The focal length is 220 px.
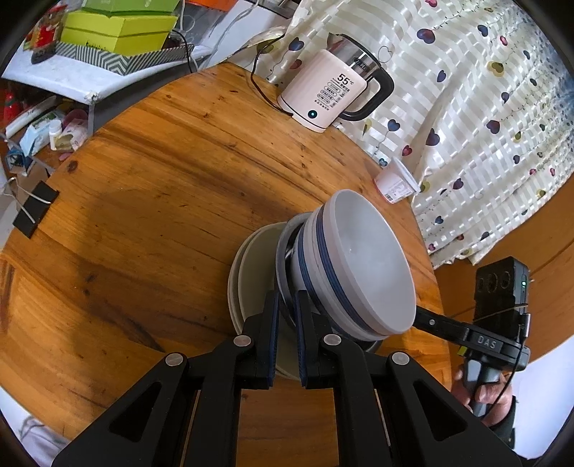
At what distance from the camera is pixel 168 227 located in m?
0.17

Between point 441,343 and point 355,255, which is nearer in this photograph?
point 355,255

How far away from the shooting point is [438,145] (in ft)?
1.82

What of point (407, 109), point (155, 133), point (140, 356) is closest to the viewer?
point (140, 356)

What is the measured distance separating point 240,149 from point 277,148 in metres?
0.08

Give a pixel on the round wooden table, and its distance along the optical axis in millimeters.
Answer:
(143,200), 164 millimeters

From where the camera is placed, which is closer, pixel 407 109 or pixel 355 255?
pixel 355 255

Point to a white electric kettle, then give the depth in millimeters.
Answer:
[330, 96], 394 millimeters

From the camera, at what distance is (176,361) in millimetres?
62

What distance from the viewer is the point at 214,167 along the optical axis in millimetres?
232

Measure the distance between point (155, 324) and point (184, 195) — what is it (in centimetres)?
12.0

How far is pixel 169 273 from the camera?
0.502 ft

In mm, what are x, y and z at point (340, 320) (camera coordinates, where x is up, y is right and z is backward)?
(-45, 31, -115)

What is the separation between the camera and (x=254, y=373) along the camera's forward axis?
0.215 feet

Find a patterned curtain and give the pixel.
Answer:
[484,107]

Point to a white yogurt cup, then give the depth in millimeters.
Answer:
(394, 183), 490 millimeters

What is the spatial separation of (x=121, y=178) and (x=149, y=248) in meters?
0.08

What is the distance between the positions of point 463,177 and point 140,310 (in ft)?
3.76

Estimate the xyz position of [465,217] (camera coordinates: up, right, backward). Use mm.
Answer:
(112, 888, -817)

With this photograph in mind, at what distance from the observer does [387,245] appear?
0.18 metres

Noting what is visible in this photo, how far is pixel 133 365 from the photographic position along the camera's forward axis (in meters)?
0.10
